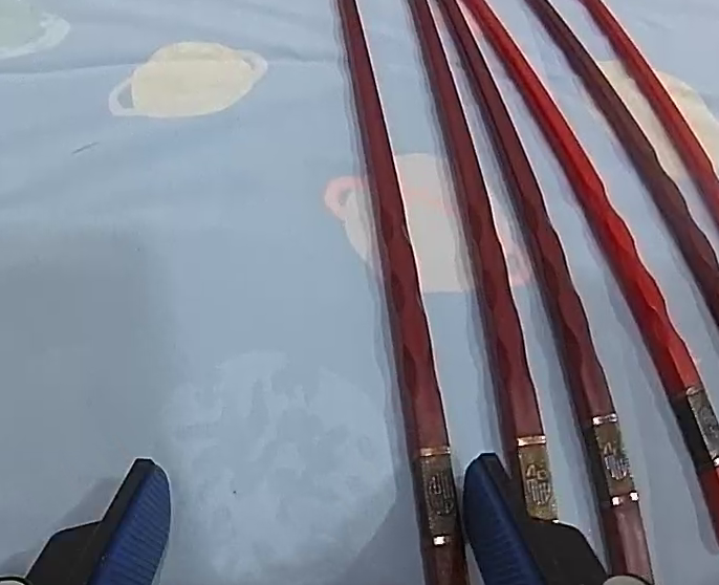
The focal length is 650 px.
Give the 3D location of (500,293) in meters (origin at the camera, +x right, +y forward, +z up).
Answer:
(0.033, 0.149, 0.000)

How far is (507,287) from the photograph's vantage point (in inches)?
5.93

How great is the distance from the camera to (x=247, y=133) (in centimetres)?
16.7

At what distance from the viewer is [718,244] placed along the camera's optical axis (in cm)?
16.8

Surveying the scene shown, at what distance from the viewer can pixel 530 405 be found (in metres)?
0.14

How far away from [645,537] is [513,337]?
0.182 feet

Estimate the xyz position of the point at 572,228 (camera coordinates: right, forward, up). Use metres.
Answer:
(0.057, 0.164, 0.017)

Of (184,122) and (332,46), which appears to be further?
(332,46)

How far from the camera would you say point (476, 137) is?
0.17 metres

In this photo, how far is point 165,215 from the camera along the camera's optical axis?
15.2cm

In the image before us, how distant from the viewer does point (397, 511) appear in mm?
125

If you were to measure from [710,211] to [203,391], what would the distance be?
0.15 metres

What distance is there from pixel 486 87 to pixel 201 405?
0.12 m

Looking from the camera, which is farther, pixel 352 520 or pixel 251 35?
pixel 251 35

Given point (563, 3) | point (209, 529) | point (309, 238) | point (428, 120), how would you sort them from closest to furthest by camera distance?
1. point (209, 529)
2. point (309, 238)
3. point (428, 120)
4. point (563, 3)

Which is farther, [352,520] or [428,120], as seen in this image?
[428,120]

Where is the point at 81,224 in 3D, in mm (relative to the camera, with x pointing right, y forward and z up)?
(-69, 149, 17)

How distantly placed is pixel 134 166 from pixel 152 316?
0.147 ft

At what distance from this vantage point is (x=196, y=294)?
0.14 meters

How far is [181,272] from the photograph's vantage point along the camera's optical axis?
14.6 centimetres

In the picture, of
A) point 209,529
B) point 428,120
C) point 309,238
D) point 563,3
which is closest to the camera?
point 209,529

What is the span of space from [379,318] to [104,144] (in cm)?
8.8

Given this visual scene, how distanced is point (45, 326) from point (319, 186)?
75 millimetres
